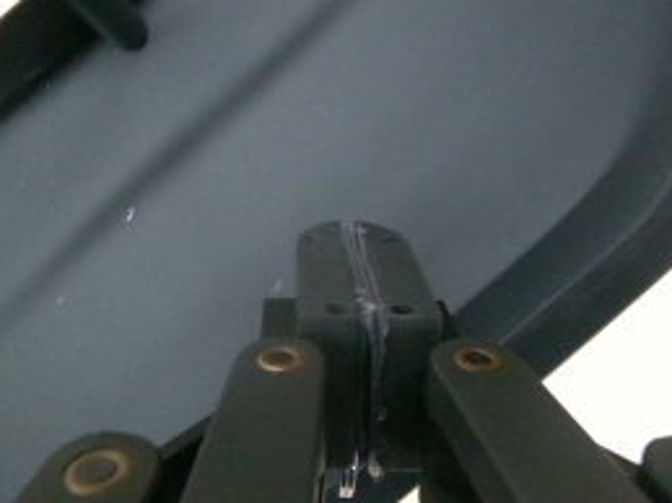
From where this photo was taken, how far away is the point at (x=473, y=242)? Roughly is fine.
17 cm
Tell me the distance between the camera and the point at (x=133, y=493). Roughly is fine.
5 cm
The point at (x=496, y=187) to the point at (x=416, y=66), how far? Roughly is fine.
4 cm
Are the camera and the point at (x=35, y=372) less than 7 cm apart? Reply YES or NO.
NO
Depth of the point at (x=496, y=187) from the viewer? Roughly is fine.
17 cm
How far off is the point at (x=416, y=66) from whoever took this picture? Roughly is fine.
17 cm
Please report the distance between the lens and the point at (x=374, y=169). Roughly is fine.
17 cm
